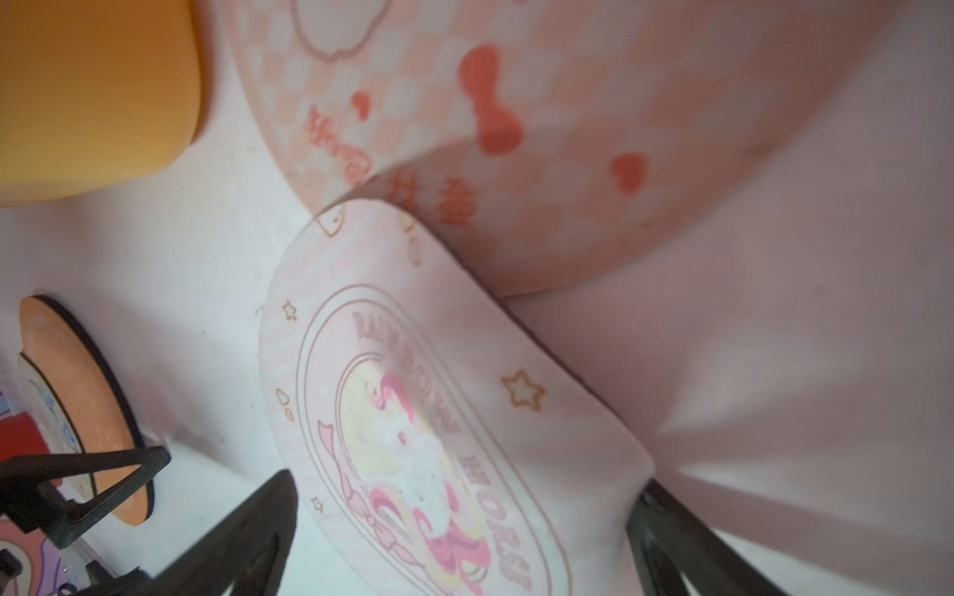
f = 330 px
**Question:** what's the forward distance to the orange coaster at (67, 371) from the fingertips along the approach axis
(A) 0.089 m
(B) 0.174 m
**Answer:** B

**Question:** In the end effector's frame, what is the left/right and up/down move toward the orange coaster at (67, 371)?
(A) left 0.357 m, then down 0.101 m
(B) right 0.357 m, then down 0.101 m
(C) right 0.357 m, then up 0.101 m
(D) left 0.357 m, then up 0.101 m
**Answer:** A

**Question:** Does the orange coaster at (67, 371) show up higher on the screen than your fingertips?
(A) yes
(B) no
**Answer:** A

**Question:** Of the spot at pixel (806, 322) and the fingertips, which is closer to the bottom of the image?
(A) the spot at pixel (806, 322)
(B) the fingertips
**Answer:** B

